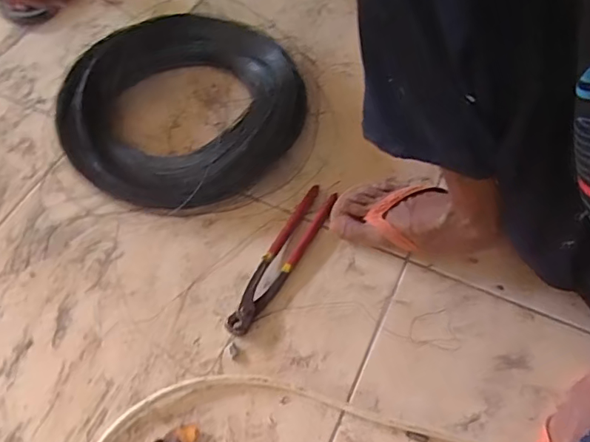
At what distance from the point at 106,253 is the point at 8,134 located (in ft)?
0.83

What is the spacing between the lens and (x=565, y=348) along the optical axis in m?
0.56

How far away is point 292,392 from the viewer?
55.4 centimetres

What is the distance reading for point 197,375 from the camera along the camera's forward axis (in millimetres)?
564

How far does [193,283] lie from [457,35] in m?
0.43

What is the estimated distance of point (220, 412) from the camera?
54.7 cm

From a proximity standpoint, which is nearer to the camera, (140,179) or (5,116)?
(140,179)

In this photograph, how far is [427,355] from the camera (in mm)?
577

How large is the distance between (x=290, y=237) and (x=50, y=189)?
0.33 m

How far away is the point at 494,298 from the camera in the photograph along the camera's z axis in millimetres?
605

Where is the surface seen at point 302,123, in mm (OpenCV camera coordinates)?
(10, -136, 715)

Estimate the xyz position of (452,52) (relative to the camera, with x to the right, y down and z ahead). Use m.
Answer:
(0.099, -0.106, 0.322)

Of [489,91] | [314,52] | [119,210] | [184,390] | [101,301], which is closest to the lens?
[489,91]

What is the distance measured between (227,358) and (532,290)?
1.194 feet

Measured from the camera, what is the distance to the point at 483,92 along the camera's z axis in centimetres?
34.5

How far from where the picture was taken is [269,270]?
0.62 metres

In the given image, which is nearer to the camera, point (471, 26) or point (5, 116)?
point (471, 26)

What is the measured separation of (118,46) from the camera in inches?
29.10

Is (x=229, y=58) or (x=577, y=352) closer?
(x=577, y=352)

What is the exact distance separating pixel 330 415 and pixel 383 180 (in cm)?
30.1

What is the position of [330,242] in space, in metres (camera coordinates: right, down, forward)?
(0.045, 0.027, 0.644)

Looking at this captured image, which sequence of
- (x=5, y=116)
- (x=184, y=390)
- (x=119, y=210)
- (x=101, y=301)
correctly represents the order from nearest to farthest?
(x=184, y=390)
(x=101, y=301)
(x=119, y=210)
(x=5, y=116)

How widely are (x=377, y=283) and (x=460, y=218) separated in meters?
0.13
